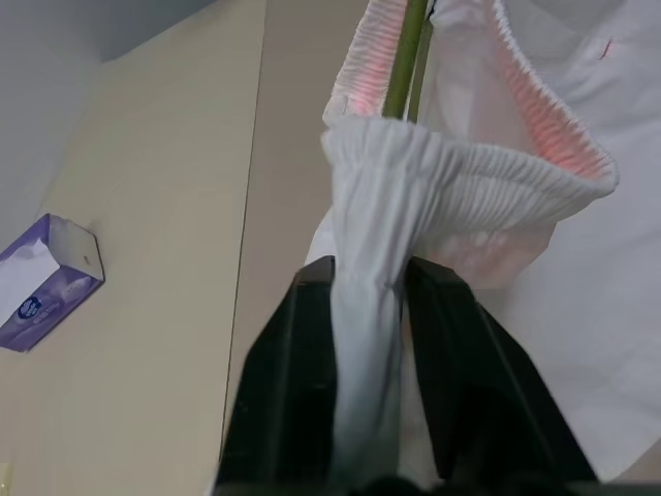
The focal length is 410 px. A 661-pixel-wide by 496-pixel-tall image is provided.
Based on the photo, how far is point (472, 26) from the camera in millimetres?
118

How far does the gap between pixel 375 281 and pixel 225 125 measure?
444mm

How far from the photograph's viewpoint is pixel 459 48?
12.4cm

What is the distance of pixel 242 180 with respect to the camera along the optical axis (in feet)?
1.326

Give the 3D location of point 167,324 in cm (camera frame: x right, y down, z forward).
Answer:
(-14.1, 6.8, 34.9)

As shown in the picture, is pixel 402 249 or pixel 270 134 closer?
pixel 402 249

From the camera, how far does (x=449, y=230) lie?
0.092 metres

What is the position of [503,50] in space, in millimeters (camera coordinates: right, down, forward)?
(46, -53, 109)

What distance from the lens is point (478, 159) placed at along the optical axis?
0.081m

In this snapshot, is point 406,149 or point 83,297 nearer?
point 406,149

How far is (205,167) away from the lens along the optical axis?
445 millimetres

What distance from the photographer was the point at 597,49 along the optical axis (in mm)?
287

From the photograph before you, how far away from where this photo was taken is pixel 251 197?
38.5 centimetres

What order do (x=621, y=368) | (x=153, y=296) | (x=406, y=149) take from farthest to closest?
(x=153, y=296), (x=621, y=368), (x=406, y=149)

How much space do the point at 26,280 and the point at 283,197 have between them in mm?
260

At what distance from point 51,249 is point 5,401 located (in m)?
0.158

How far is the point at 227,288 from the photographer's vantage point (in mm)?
339

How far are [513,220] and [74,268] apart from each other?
0.422m

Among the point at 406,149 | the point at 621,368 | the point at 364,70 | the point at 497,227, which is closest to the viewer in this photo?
the point at 406,149

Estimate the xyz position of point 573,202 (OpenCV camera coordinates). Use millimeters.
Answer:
(58, -11, 97)

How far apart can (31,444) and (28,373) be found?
0.083 meters

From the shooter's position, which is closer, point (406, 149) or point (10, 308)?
point (406, 149)

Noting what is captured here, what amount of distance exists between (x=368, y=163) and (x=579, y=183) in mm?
55
